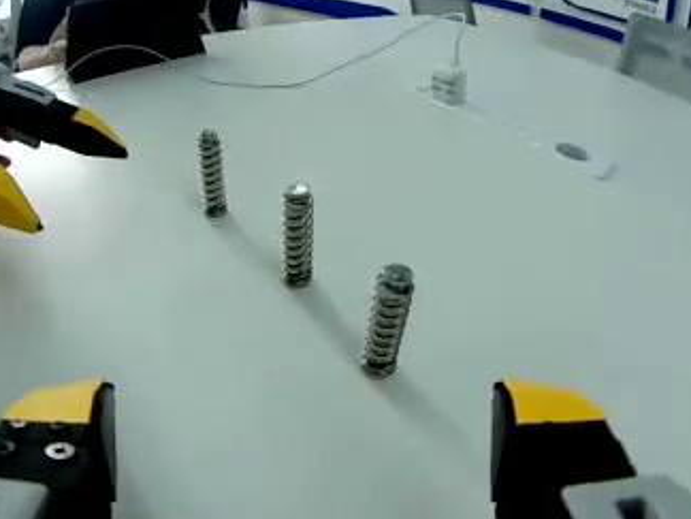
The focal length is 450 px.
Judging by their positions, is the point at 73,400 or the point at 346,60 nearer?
the point at 73,400

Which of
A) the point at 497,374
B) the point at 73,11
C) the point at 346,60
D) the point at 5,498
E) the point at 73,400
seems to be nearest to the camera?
the point at 5,498

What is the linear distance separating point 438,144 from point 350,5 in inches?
115.76

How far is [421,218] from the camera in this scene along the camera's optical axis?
30.5 centimetres

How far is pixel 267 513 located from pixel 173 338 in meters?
0.099

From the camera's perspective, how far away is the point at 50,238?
25.3 cm

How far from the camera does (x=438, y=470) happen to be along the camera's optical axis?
164mm

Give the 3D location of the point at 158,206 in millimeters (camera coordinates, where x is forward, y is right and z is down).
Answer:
(295, -131, -35)

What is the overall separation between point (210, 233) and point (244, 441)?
146mm

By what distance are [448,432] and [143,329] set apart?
151 millimetres

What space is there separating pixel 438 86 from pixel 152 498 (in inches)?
18.97

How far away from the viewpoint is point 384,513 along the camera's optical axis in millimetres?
149

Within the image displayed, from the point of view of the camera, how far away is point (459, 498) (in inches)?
6.08

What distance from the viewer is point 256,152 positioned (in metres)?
0.368

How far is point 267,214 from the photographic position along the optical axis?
29.7 centimetres

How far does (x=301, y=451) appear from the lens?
16.9 cm

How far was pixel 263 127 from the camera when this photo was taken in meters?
0.414

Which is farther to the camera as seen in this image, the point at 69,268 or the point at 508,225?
the point at 508,225

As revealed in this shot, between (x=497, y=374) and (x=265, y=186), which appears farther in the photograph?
(x=265, y=186)

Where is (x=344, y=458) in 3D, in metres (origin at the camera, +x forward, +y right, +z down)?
(0.168, 0.001, 0.080)

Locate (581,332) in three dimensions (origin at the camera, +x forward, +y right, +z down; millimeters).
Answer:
(226, 131, 45)

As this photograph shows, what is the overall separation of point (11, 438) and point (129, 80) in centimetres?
56.1

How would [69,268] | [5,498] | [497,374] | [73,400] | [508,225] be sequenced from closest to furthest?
[5,498] → [73,400] → [497,374] → [69,268] → [508,225]
